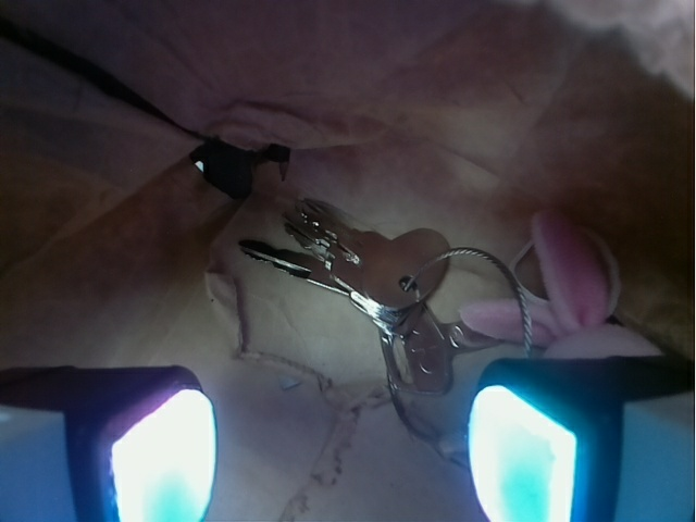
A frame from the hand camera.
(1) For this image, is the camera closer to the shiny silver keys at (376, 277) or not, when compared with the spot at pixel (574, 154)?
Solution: No
